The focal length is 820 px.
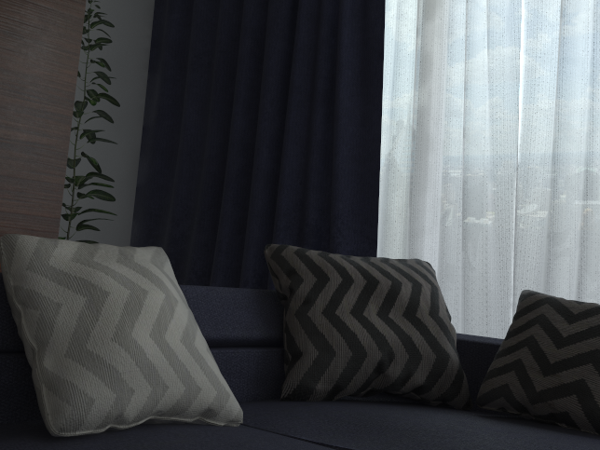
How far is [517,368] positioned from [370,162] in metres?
1.49

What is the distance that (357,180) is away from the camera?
143 inches

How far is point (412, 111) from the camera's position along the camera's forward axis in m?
3.59

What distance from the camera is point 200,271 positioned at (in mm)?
4175

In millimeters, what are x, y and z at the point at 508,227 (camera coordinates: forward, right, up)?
(3219, 797, -7)

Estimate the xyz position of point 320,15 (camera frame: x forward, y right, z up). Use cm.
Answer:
(380, 10, 98)

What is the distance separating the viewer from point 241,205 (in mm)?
4063

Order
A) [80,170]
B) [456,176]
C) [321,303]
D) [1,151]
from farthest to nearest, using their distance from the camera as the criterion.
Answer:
[80,170] > [456,176] > [1,151] > [321,303]

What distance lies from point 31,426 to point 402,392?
3.58 feet

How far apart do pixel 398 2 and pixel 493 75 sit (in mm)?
607

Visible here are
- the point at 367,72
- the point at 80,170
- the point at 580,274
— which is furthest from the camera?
the point at 80,170

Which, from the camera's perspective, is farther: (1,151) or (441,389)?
(1,151)

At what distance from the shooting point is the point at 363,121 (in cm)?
364

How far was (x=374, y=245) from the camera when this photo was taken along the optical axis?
11.6ft

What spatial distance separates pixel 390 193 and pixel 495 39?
30.4 inches

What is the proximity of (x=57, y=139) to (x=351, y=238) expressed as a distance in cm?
134

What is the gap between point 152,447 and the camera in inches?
60.3

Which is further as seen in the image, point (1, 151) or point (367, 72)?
point (367, 72)

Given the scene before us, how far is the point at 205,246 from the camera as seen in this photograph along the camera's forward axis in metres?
4.17

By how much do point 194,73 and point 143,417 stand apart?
2.90 meters

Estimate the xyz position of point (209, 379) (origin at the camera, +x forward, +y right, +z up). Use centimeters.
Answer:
(183, -20, -33)

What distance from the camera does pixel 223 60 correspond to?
4.19 meters

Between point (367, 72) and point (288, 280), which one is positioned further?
point (367, 72)
